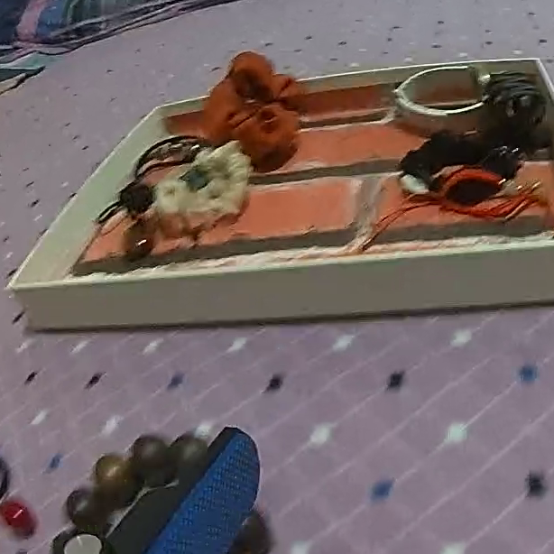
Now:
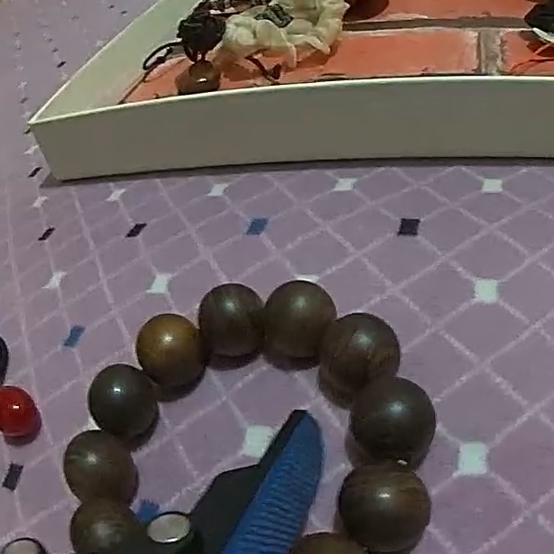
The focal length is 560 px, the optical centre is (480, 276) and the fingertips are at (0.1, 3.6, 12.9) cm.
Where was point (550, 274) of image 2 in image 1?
[370, 419]
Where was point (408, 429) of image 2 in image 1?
[248, 536]
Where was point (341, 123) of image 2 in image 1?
[234, 297]
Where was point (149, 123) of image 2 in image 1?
[98, 296]
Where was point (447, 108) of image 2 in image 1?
[308, 285]
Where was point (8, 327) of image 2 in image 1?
[7, 451]
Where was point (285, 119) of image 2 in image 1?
[194, 296]
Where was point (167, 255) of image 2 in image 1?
[116, 403]
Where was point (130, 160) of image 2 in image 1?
[87, 319]
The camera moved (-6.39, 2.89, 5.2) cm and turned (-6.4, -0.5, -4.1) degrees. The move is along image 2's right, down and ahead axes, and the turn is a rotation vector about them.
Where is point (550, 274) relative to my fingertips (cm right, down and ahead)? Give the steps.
Match in image 1: (370, 419)
Lens distortion: small
With the camera's turn undone = (370, 419) rotated by (6.4, 0.5, 4.1) degrees = (370, 346)
Shift in x = 370 - 550 = -180 px
Pixels from centre = 370 - 480 = -110 px
Depth = (focal length × move right - pixels from centre × move ahead) / shift = (560 × (-6.39) - (-110) × 5.2) / (-180) = (-3578.4 - (-572)) / (-180) = -3006.4 / (-180) = 16.7 cm
Right of the camera = (x - centre x) × depth / focal length = (550 - 480) × 16.7 / 560 = 2.1 cm
Down from the camera = (y - centre y) × depth / focal length = (274 - 276) × 16.7 / 560 = -0.1 cm
From the fingertips = (right, down, depth) - fingertips = (2.1, -0.1, 16.7) - (0.1, 3.6, 12.9) = (2.0, -3.7, 3.8) cm
Between the fingers? no
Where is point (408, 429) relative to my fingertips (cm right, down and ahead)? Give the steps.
Match in image 1: (248, 536)
Lens distortion: too large to triangulate
Depth by eye ≈ 11.2 cm
Right of the camera ≈ -1.5 cm
Down from the camera ≈ 3.2 cm
From the fingertips = (right, down, depth) - fingertips = (-1.5, 3.2, 11.2) - (0.1, 3.6, 12.9) = (-1.6, -0.4, -1.7) cm
Between the fingers? yes
